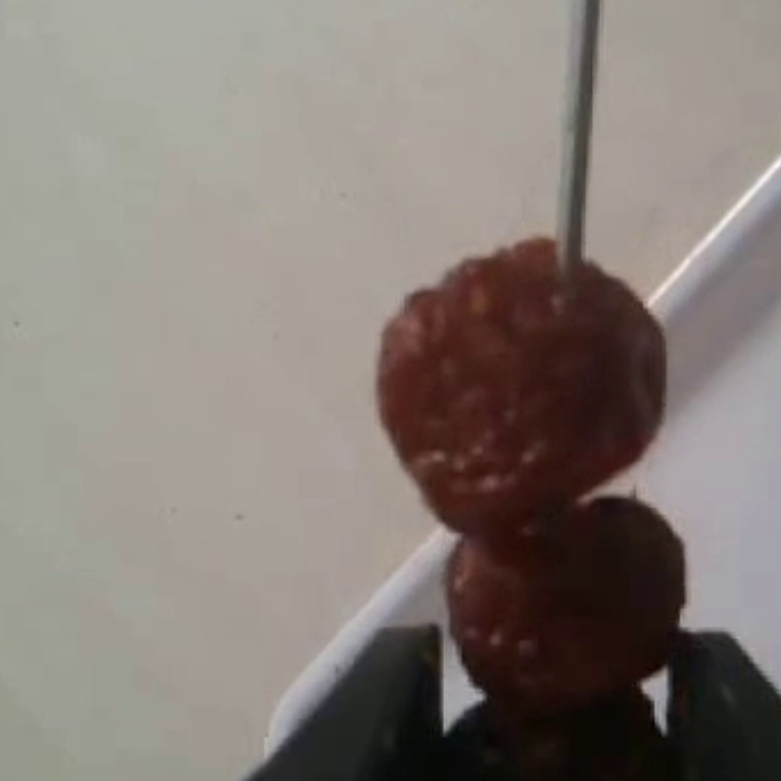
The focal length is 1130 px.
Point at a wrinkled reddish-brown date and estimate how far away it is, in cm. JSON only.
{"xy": [522, 375], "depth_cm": 10.1}
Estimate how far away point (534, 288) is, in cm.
10.5
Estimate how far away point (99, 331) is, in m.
0.307
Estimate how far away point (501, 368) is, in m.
0.102
